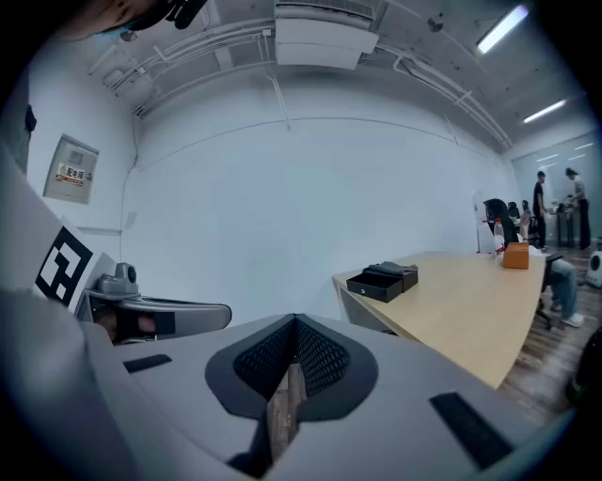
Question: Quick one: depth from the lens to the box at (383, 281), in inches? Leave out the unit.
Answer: 23.7

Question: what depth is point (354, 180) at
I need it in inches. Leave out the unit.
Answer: 41.5

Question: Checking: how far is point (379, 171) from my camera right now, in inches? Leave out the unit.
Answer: 42.2

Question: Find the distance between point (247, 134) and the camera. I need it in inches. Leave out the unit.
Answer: 40.3

